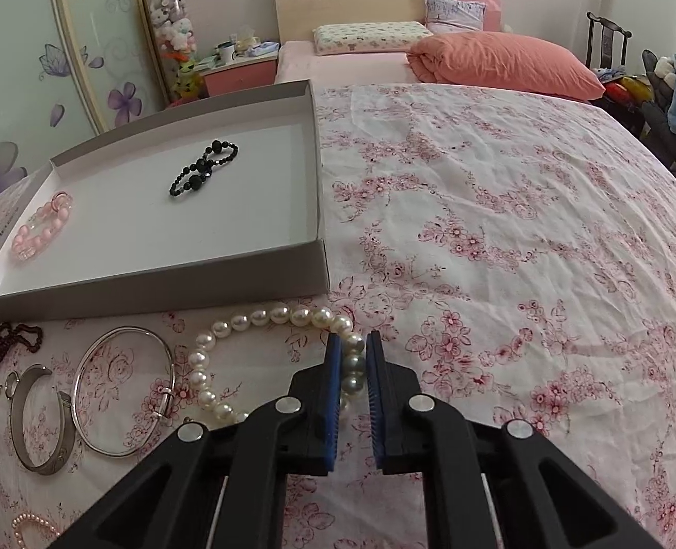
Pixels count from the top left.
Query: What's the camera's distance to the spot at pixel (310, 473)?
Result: 0.067 meters.
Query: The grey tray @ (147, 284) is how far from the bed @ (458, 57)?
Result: 1.068 meters.
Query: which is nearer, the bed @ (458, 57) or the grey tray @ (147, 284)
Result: The grey tray.
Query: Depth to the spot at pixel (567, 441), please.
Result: 0.092 meters.
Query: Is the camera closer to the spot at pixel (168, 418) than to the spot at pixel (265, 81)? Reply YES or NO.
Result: YES.
